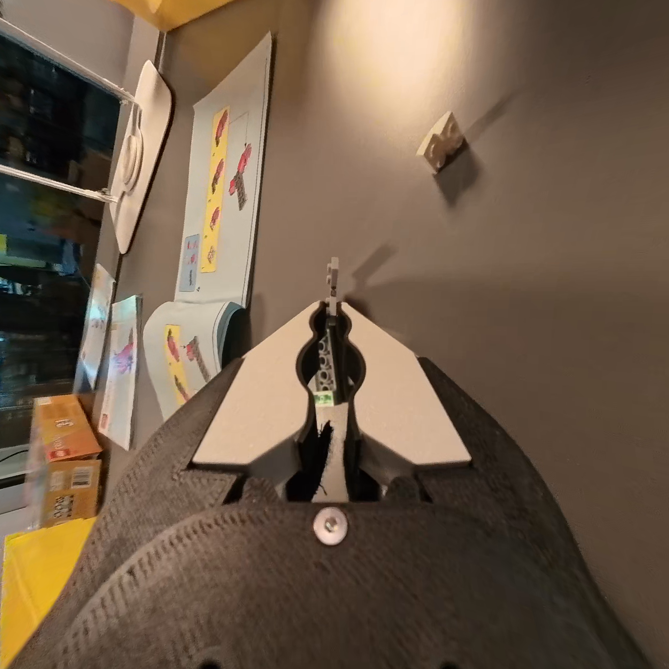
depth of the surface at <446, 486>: 6.0 centimeters.
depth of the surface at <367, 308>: 14.4 centimeters.
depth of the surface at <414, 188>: 13.0 centimeters.
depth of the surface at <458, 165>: 11.8 centimeters.
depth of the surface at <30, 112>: 285.9 centimeters.
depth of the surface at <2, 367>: 305.9 centimeters.
